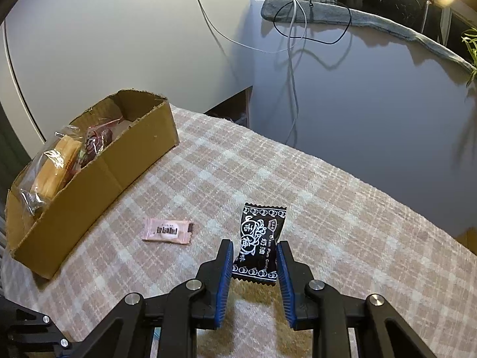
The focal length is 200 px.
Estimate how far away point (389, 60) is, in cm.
32.8
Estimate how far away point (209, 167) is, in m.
0.214
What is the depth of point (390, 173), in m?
0.530
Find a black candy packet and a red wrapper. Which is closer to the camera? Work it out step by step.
Black candy packet: pixel (260, 240), depth ≈ 12.1 cm
Red wrapper: pixel (97, 140), depth ≈ 16.8 cm
Compare the depths: 12.1 < 16.8
Closer: black candy packet
